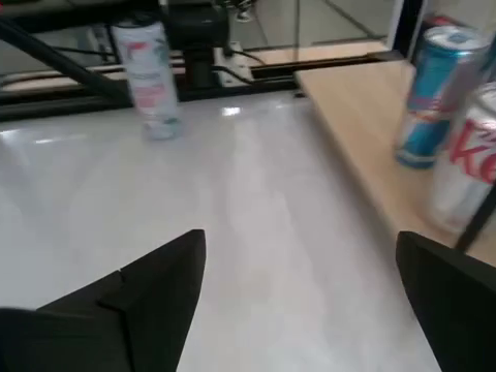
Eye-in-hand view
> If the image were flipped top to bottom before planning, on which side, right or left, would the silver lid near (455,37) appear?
right
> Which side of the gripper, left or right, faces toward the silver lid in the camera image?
right
